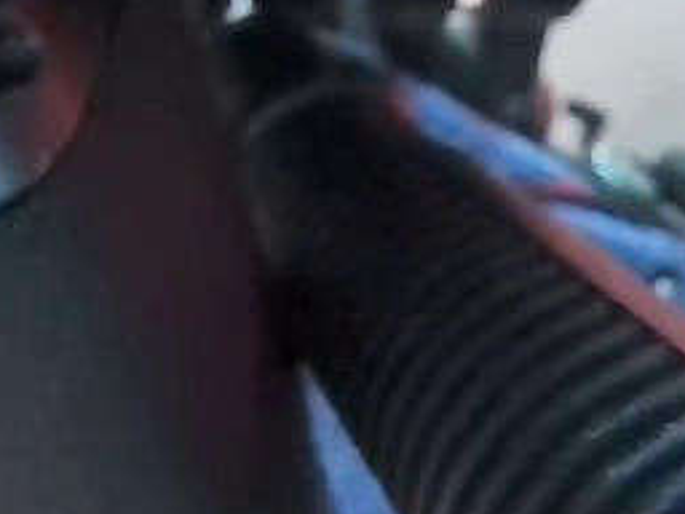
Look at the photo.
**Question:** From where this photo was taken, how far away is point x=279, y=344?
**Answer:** 76 mm

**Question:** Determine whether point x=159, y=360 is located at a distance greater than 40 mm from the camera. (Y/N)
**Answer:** Y

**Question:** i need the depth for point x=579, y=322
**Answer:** 62 mm

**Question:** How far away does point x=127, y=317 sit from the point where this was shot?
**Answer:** 64 mm

